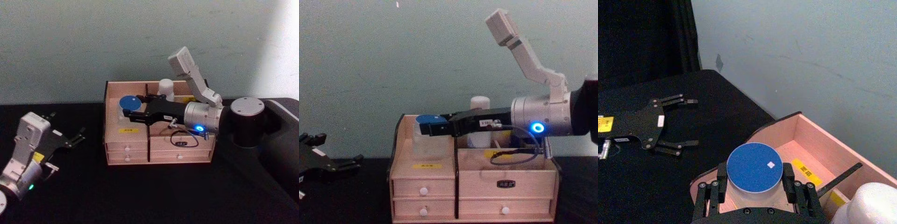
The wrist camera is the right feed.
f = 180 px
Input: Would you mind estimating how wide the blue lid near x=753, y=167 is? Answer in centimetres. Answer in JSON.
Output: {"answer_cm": 4.7}
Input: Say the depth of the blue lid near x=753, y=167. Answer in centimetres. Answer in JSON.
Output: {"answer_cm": 15.4}
